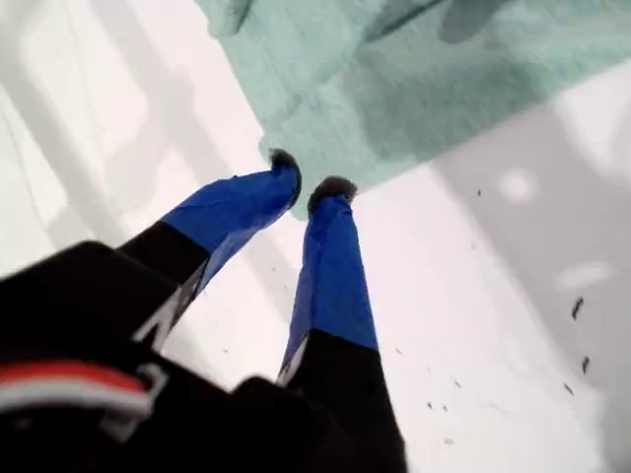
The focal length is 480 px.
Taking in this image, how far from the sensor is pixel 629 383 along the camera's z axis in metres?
0.25

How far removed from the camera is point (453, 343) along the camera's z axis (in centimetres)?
29.0

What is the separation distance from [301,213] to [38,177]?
0.30m

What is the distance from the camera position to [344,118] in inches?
10.29

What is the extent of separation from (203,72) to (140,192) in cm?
12.8

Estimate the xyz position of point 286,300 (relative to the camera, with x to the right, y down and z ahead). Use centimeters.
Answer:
(-1.9, 4.6, 34.7)

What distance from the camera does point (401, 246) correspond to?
0.920ft

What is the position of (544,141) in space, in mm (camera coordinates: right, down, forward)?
(105, -43, 221)

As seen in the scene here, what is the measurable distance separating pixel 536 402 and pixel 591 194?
12.8cm

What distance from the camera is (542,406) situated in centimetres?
27.7

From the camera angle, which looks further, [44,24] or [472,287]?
[44,24]

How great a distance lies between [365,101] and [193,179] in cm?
15.2

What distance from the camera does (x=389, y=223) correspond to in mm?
278

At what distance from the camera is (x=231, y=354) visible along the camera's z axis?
40.9 cm

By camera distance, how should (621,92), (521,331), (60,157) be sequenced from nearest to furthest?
(621,92) → (521,331) → (60,157)

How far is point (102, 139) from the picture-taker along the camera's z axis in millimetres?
388

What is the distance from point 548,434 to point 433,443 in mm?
78

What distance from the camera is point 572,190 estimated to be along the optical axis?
0.22m

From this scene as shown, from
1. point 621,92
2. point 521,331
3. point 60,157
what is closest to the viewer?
point 621,92

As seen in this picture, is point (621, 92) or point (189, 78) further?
point (189, 78)

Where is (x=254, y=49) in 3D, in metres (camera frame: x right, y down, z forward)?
(-0.033, -0.108, 0.280)

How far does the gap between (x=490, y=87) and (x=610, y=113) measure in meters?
0.05
